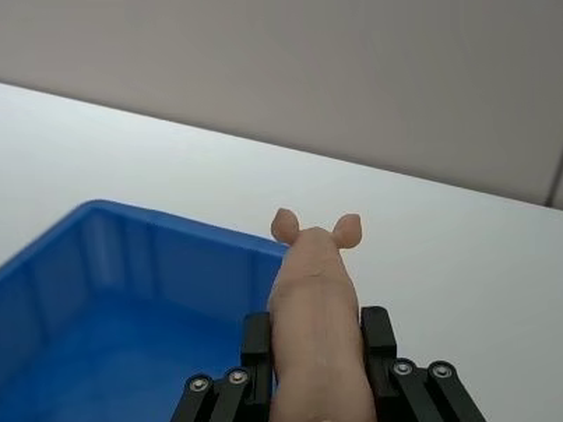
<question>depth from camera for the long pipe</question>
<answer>Not in view.</answer>
